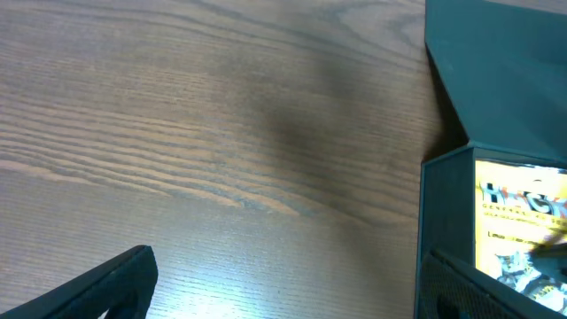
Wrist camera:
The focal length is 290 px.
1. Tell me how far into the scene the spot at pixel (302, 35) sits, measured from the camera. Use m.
It's about 0.355 m away.
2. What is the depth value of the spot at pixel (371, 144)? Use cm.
Roughly 32.8 cm from the viewpoint.
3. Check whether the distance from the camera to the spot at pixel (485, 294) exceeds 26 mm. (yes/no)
yes
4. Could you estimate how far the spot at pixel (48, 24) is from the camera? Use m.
The spot at pixel (48, 24) sits about 0.334 m away.
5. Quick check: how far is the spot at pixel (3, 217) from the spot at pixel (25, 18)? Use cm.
Estimated: 23.0 cm.
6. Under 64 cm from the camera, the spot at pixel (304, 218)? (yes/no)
yes
